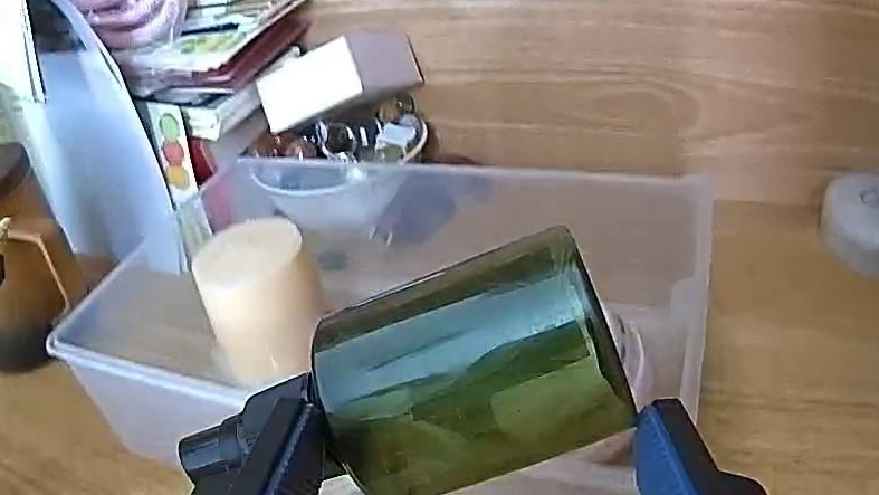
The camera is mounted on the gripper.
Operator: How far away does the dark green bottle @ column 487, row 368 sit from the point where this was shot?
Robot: 114 mm
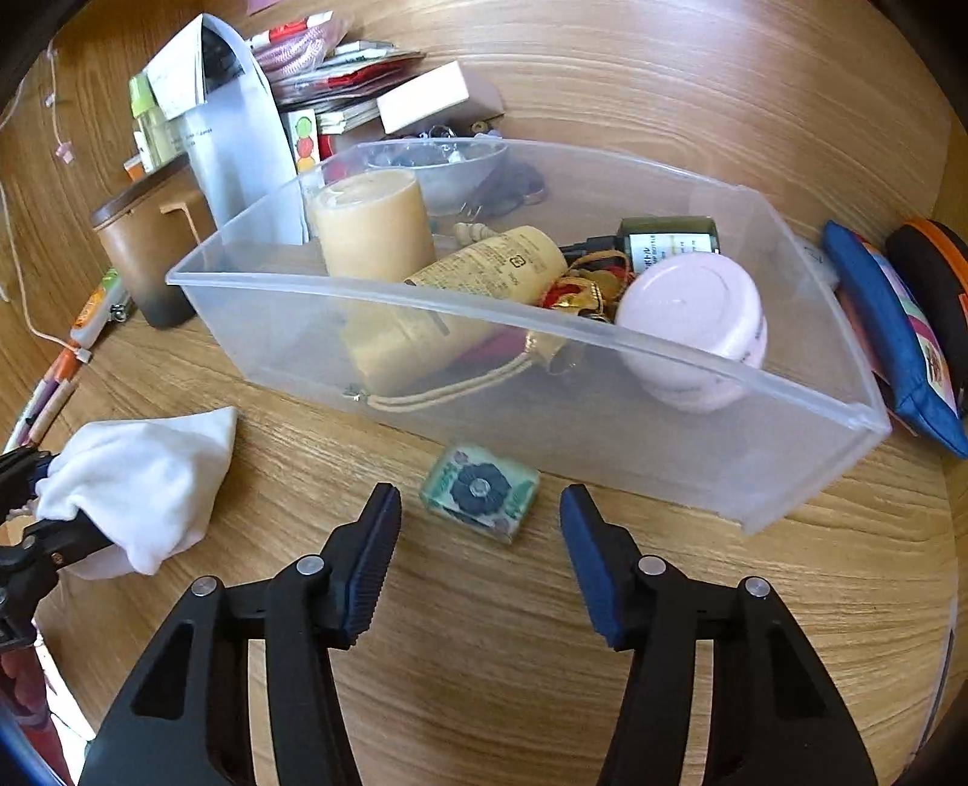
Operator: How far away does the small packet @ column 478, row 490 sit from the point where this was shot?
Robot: 120 mm
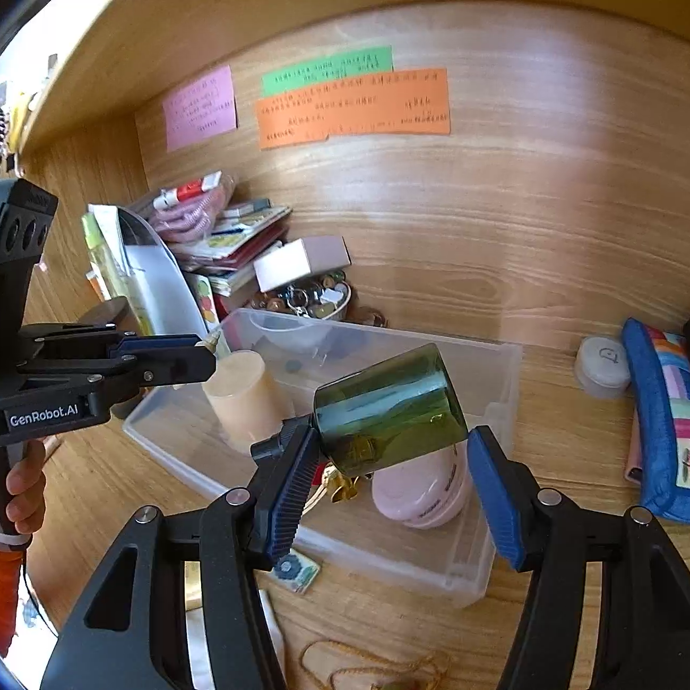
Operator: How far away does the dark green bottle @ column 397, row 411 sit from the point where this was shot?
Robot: 114 mm
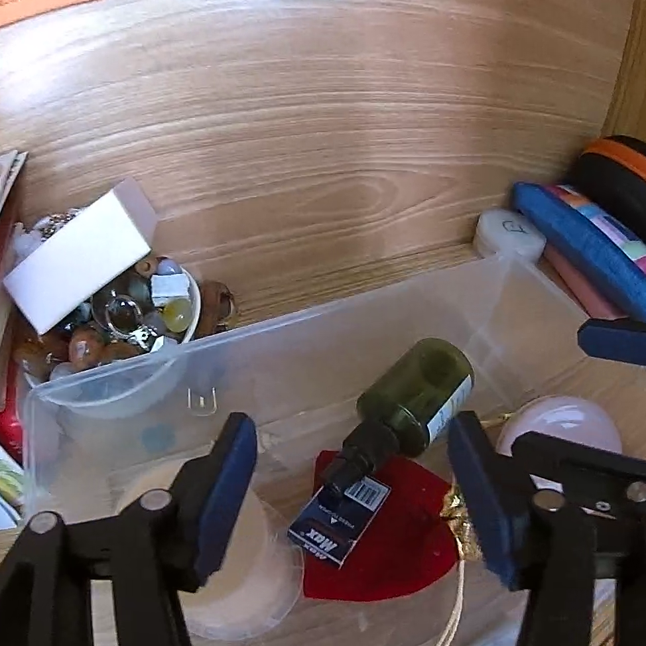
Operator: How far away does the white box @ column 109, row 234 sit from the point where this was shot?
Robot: 148 mm
